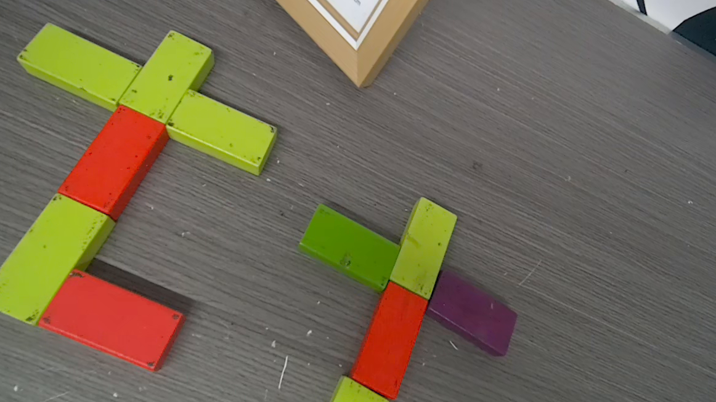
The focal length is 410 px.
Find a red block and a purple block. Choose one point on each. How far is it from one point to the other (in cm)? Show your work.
Red block: pixel (99, 313), depth ≈ 21.4 cm
Purple block: pixel (464, 308), depth ≈ 26.8 cm
Difference across the image ≈ 19.9 cm
Depth difference = 26.8 - 21.4 = 5.4 cm
Total distance = √(difference across the image² + depth difference²) = √(19.9² + 5.4²) = 20.6 cm
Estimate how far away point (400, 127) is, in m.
0.32
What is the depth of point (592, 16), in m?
0.42
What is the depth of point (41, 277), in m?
0.21
